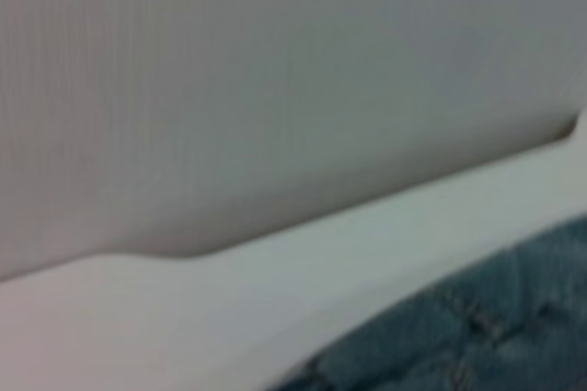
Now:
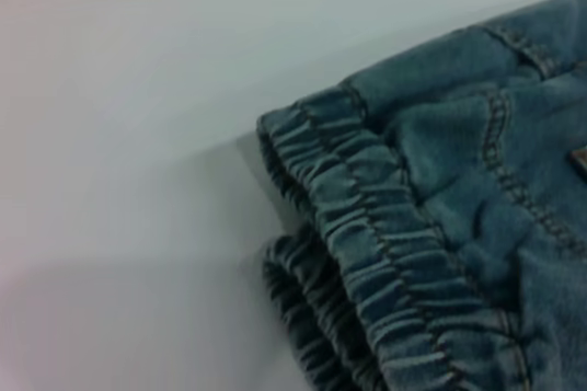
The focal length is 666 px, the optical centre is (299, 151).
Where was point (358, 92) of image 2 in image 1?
[324, 377]
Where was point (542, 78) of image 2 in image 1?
[495, 344]
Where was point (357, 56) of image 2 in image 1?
[317, 318]
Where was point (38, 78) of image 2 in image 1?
[5, 379]
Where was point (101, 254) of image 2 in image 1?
out of view
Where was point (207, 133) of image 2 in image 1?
out of view
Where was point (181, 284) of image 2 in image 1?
out of view
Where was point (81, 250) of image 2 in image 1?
out of view
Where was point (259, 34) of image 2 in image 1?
[221, 306]
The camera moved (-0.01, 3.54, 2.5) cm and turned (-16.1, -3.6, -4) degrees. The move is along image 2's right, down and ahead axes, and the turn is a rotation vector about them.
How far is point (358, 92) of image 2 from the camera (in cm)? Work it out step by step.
Match in image 1: (324, 377)
Lens distortion: small
Corrected for the turn = (324, 377) rotated by (16.1, 3.6, 4) degrees = (355, 185)
Disparity in y = 185 - 92 = 93 px
Pixels from centre = 185 - 151 = 34 px
Depth = (focal length × move down - pixels from centre × move ahead) / disparity = (666 × 3.54 - 34 × 2.5) / 93 = (2357.64 - 85) / 93 = 2272.64 / 93 = 24.4 cm
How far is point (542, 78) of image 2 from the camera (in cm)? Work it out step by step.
Match in image 1: (495, 344)
Lens distortion: small
Corrected for the turn = (495, 344) rotated by (16.1, 3.6, 4) degrees = (525, 168)
Disparity in y = 168 - 78 = 90 px
Pixels from centre = 168 - 151 = 17 px
Depth = (focal length × move down - pixels from centre × move ahead) / disparity = (666 × 3.54 - 17 × 2.5) / 90 = (2357.64 - 42.5) / 90 = 2315.14 / 90 = 25.7 cm
